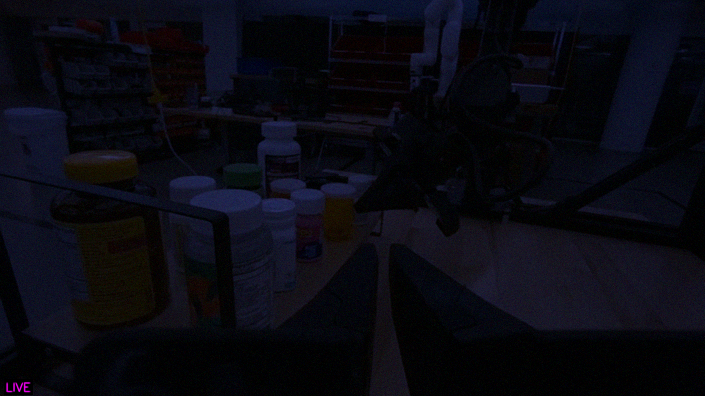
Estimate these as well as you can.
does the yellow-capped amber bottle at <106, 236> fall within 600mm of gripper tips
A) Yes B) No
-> A
